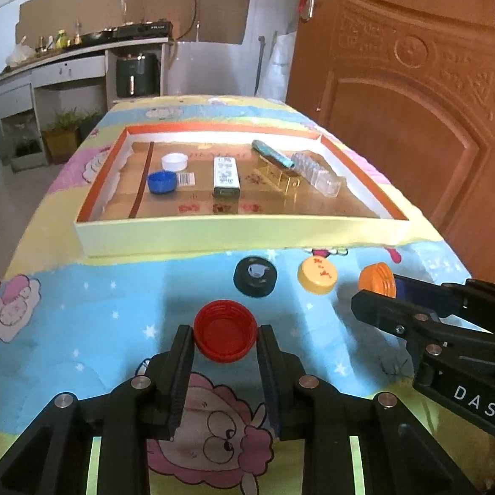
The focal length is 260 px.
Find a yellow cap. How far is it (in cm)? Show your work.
Pixel: (317, 274)
Edge pixels: (300, 266), (335, 284)
Size in the image = √((335 - 300)² + (284 - 266)²) = 39 px
True size ≈ 2.9 cm
Depth = focal length × true size / size in the image = 260 × 2.9 / 39 = 19.3 cm
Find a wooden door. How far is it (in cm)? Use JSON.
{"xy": [422, 102], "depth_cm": 38.1}
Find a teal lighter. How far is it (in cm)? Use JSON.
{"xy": [272, 155], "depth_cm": 29.5}
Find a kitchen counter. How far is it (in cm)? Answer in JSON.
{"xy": [75, 67], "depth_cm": 96.1}
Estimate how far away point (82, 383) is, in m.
0.123
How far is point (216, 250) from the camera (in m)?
0.201
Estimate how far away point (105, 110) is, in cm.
130.4
